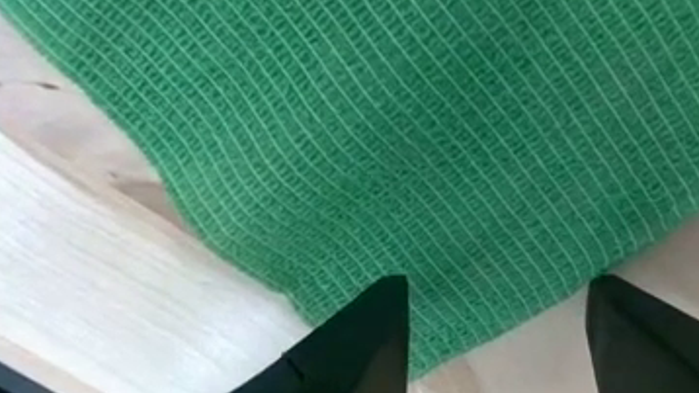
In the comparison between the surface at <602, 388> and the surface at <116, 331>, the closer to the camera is the surface at <602, 388>.
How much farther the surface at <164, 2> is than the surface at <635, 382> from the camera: 20 mm.
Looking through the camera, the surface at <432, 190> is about 103 mm away.
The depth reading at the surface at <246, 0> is 98 mm.
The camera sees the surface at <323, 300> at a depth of 116 mm.
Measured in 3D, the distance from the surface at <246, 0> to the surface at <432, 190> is 40 mm.
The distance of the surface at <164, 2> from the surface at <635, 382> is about 87 mm.
